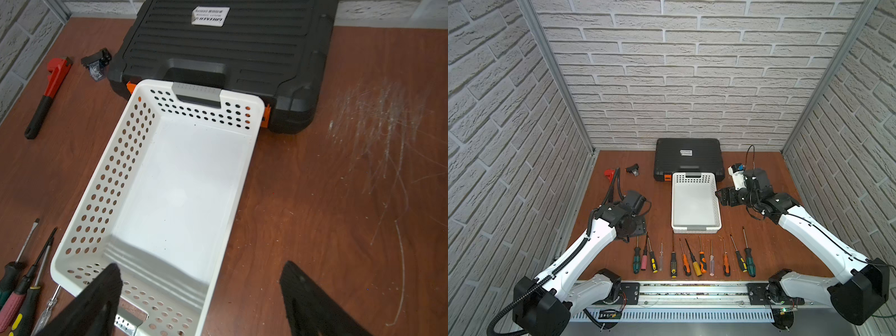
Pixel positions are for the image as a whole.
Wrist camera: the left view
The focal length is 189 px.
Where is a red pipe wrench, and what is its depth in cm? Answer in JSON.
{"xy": [54, 84], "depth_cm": 49.2}
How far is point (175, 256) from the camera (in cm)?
29.1
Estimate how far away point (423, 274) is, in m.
0.223
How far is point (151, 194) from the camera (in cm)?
33.4
